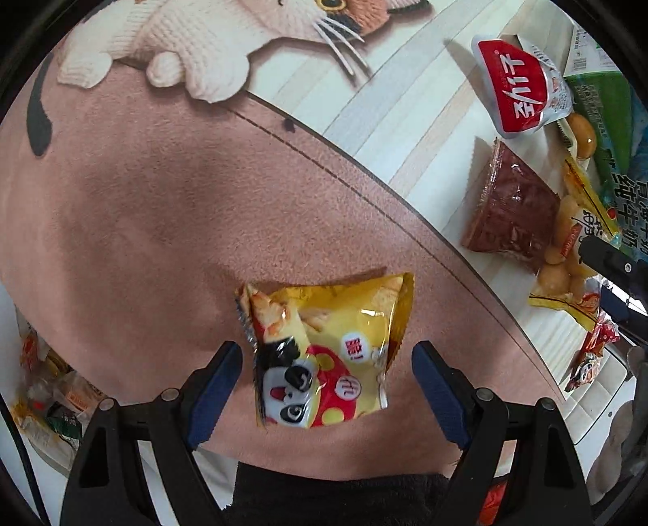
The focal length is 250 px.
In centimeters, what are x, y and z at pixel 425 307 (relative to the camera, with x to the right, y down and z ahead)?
(5.5, 1.8, 12.7)

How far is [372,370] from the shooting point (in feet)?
0.342

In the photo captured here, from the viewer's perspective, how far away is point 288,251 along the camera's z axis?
0.359ft

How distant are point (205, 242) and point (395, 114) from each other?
0.103 meters

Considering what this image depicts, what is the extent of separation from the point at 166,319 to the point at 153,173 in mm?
78

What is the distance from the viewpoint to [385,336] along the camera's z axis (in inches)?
4.09

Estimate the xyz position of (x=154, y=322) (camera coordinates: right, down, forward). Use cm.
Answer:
(-9.8, 2.8, 11.6)

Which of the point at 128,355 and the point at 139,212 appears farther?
the point at 128,355

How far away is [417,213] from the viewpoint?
10.8 centimetres

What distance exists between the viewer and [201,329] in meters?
0.120

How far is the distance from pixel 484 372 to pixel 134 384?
275mm

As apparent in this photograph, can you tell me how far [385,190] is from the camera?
0.103 meters

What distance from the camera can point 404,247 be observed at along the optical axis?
0.114 metres

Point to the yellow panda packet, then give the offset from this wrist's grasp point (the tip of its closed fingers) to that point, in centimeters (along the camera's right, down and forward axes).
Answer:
(328, 356), offset (0.2, 0.0, -3.2)

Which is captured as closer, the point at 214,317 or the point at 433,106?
the point at 433,106

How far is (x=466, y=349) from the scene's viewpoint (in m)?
0.144

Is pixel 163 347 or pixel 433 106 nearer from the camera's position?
pixel 433 106

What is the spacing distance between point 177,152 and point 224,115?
1.06 inches
